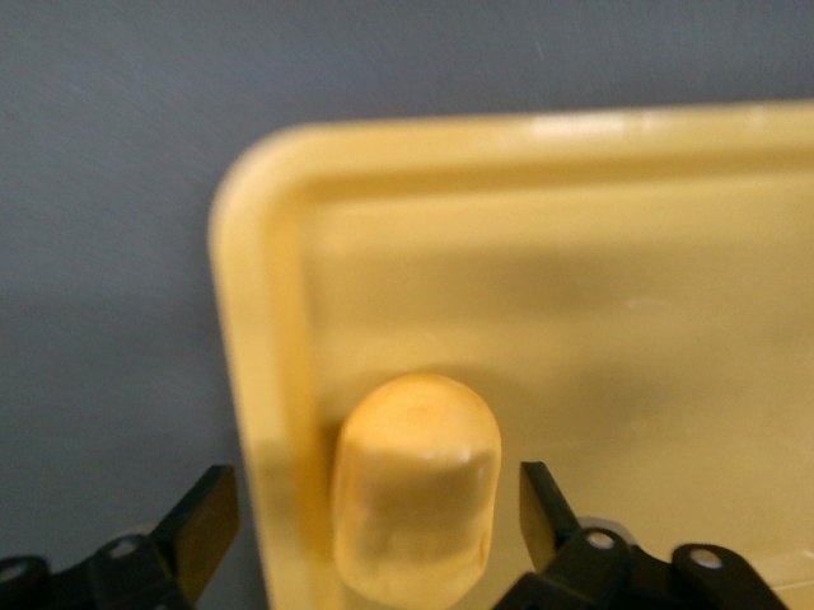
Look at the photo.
What is the fingertip distance to the potato seen at (416, 496)?
Answer: The potato seen at (416, 496) is 14 millimeters away.
What is the fingertip distance to the tray seen at (572, 292)?
Answer: The tray seen at (572, 292) is 113 millimeters away.
